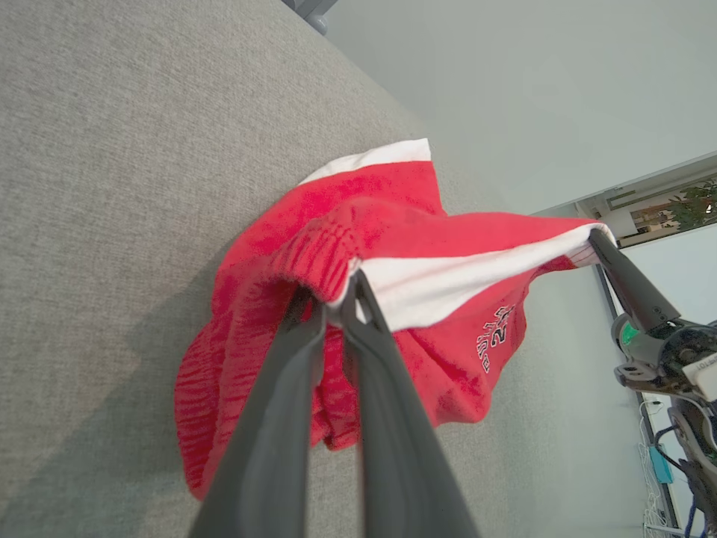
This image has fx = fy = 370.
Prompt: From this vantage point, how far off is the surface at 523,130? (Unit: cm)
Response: 91 cm

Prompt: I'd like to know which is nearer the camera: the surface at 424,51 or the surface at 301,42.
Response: The surface at 301,42

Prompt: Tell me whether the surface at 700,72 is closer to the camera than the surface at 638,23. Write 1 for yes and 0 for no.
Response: 0

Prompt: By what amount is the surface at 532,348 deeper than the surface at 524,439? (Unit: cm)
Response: 10 cm

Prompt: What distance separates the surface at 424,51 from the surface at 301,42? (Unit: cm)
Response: 48 cm

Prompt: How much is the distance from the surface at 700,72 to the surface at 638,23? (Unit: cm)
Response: 25 cm

